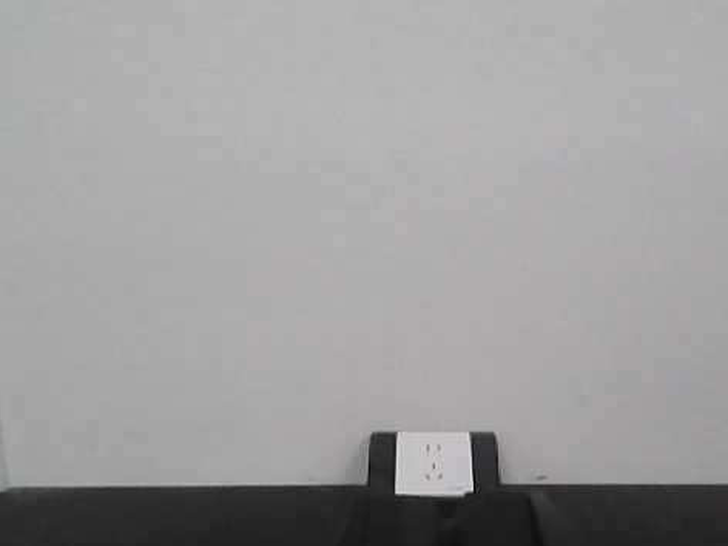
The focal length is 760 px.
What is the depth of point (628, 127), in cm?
81.2
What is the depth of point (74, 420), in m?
0.879
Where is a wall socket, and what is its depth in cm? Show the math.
Pixel: (432, 458)
Edge pixels: (397, 464), (471, 464)
Span in the image = 471 - 397 = 74 px
Real span ≈ 8.2 cm
Depth = focal length * real span / span in the image = 760 * 8.2 / 74 = 84.2 cm
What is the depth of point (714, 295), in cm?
85.7
